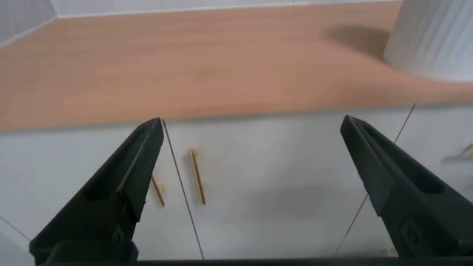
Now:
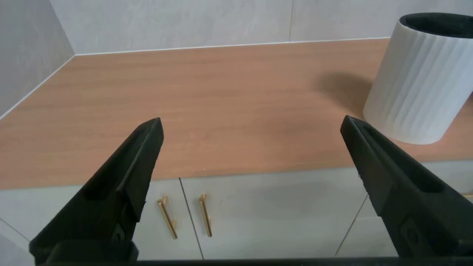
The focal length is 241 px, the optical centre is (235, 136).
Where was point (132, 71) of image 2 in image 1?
[118, 28]
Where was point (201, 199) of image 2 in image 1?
[191, 155]
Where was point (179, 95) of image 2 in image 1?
[168, 45]
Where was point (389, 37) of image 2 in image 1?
out of view
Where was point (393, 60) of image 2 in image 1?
out of view
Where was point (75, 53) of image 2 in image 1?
[57, 14]
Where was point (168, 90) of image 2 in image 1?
[156, 41]
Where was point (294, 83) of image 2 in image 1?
[301, 34]
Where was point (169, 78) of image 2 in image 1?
[159, 33]
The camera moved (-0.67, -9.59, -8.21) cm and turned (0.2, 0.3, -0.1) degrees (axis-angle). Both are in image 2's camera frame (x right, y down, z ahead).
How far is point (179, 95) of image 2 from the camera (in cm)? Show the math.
In image 1: (168, 45)
Lens distortion: small
With the camera's turn undone = (168, 45) rotated by (-0.2, -0.3, 0.1) degrees = (167, 46)
Parallax in y = 46 - 95 = -49 px
Pixels from centre = 46 - 136 = -90 px
Depth = (focal length × move down - pixels from centre × move ahead) / parallax = (241 × (-9.59) - (-90) × (-8.21)) / (-49) = (-2311.19 - 738.9) / (-49) = -3050.09 / (-49) = 62.2 cm
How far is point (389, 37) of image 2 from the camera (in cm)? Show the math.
In image 1: out of view, so can't triangulate
Depth ≈ 91.7 cm
